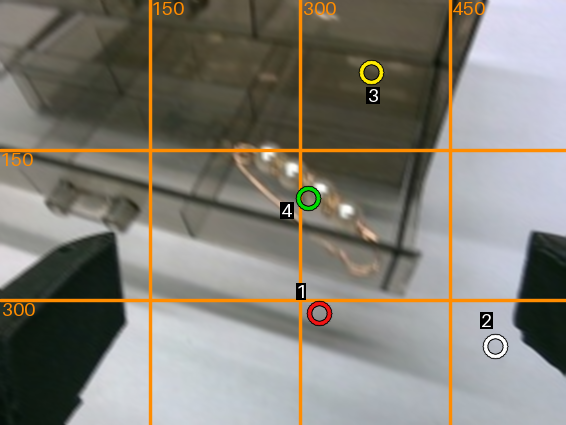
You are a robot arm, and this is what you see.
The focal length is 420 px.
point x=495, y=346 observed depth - 0.162 metres
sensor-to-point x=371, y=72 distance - 0.168 metres
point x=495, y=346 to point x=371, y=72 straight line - 0.118 metres
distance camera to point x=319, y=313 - 0.173 metres
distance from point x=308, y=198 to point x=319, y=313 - 0.050 metres
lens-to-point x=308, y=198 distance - 0.160 metres
